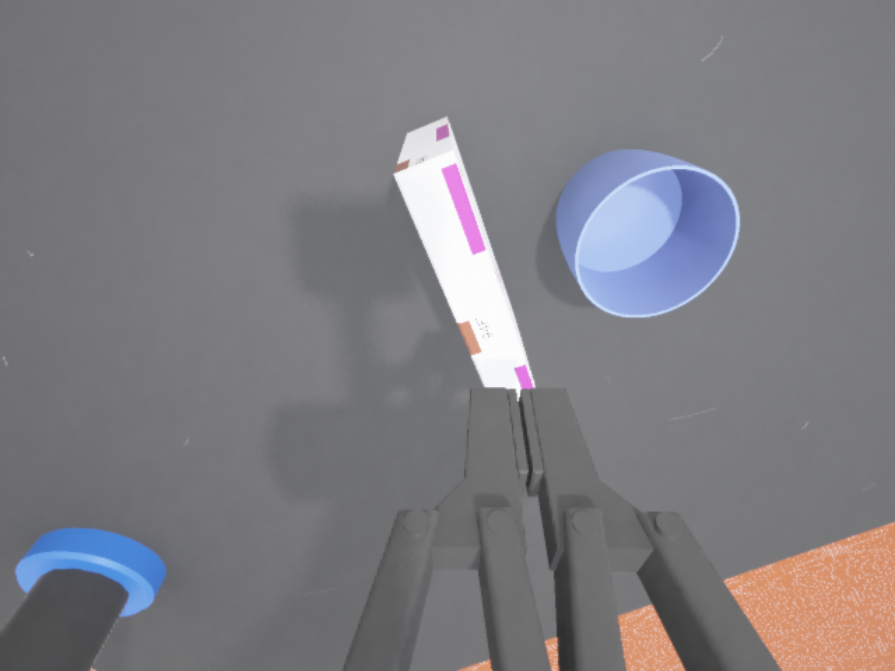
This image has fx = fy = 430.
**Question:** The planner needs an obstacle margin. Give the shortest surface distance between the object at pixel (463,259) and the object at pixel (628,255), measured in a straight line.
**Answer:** approximately 2.7 cm

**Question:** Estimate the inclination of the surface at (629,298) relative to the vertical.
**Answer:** approximately 1°

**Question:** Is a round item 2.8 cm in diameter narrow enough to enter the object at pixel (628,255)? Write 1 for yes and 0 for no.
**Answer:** 1

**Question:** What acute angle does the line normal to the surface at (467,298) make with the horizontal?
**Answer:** approximately 90°

